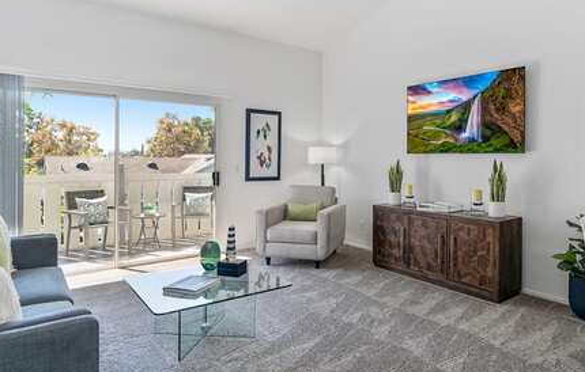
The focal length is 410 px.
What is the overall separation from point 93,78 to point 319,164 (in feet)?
10.2

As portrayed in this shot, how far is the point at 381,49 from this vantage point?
5.11 meters

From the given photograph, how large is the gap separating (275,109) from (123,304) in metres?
3.21

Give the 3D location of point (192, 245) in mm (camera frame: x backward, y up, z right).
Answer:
(-5488, -731, -1226)

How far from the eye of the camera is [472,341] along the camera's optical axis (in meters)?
2.78

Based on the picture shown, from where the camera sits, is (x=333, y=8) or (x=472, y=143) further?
(x=333, y=8)

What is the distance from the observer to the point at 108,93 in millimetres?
4797

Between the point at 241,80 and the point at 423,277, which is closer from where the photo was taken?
the point at 423,277

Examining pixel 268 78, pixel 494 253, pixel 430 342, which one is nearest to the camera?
pixel 430 342

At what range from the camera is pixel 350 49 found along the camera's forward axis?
5.65 meters

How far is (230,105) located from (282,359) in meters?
3.67

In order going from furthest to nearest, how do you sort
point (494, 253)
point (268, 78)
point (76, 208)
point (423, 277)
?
1. point (268, 78)
2. point (76, 208)
3. point (423, 277)
4. point (494, 253)

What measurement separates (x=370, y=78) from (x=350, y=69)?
472mm

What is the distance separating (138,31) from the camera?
15.9ft

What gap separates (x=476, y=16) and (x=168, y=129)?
3726 mm

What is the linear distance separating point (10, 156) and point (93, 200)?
0.87 meters

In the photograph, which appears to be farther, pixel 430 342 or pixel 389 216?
pixel 389 216

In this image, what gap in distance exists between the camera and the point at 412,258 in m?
4.20

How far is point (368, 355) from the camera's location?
8.77ft

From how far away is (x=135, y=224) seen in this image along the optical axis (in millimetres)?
5145

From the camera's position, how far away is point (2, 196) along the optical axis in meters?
4.29

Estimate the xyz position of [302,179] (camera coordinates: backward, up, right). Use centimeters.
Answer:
(-621, 10, 18)

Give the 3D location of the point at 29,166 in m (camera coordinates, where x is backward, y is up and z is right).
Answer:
(-4.47, 0.21, -2.57)
